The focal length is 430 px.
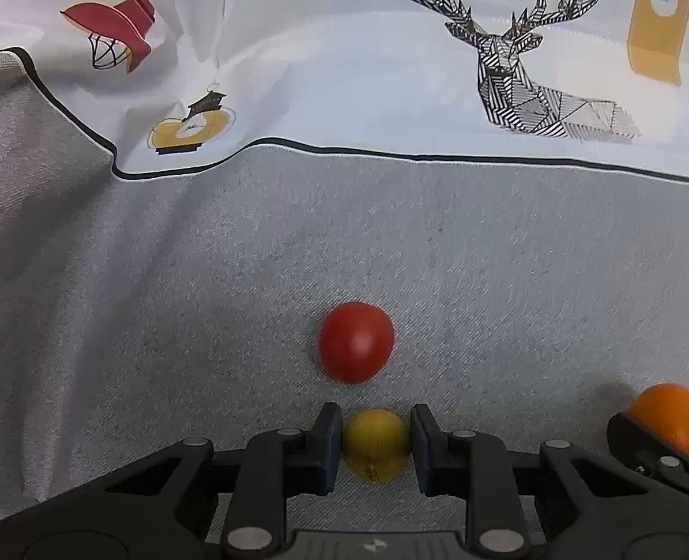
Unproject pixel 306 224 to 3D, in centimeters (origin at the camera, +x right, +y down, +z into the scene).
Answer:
(-2.0, -2.9, 22.1)

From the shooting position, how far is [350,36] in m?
0.299

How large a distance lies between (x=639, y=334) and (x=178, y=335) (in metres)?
0.235

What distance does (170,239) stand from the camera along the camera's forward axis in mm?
224

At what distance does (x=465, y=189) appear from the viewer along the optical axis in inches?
9.17

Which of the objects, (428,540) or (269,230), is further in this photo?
(269,230)

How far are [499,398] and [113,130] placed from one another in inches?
10.32

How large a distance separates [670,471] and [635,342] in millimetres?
104

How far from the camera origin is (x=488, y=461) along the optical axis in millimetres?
85

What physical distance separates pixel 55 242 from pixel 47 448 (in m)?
0.110

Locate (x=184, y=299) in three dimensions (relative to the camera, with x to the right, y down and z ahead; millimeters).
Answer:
(-80, 9, 205)

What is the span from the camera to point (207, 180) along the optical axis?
0.242 metres

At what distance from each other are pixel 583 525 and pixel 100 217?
0.919ft

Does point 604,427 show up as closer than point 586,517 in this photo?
No

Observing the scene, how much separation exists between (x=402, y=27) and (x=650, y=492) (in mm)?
340

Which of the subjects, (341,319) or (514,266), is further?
(514,266)

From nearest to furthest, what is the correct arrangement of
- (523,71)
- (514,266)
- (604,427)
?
1. (604,427)
2. (514,266)
3. (523,71)

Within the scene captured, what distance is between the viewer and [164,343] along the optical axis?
196mm

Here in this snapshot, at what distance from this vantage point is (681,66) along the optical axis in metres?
0.271

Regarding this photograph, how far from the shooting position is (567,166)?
23.9 centimetres

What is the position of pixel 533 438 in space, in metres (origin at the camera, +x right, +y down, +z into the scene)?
(0.083, 0.070, 0.167)

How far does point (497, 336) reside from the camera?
190mm

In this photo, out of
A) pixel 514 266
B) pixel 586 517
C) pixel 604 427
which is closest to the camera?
pixel 586 517
